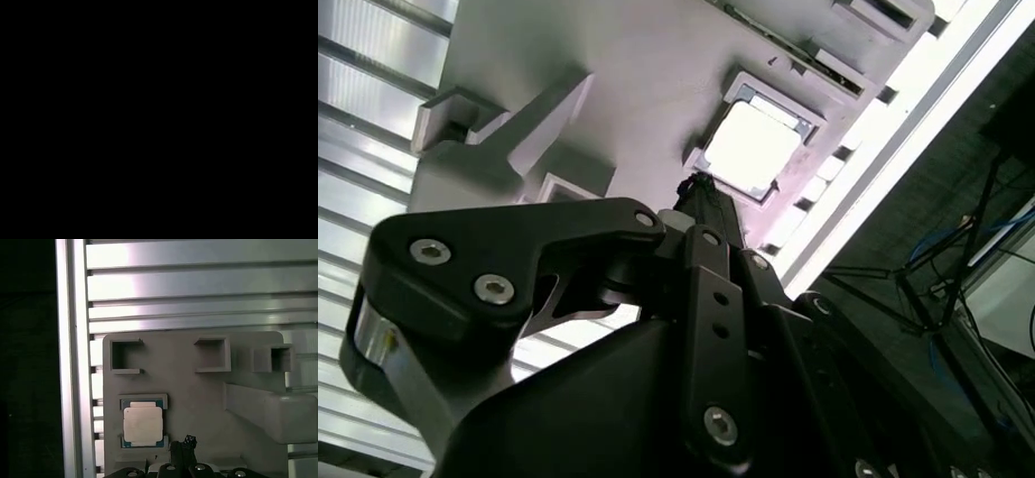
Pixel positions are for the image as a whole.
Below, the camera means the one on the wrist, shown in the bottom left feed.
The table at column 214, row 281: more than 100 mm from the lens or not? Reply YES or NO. YES.
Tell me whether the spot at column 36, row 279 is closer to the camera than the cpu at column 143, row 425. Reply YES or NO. NO.
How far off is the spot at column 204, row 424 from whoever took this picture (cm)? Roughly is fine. 27 cm.
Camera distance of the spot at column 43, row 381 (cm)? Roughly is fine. 113 cm.
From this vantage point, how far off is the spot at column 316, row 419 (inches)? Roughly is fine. 5 in.
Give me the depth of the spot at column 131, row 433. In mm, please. 258 mm.
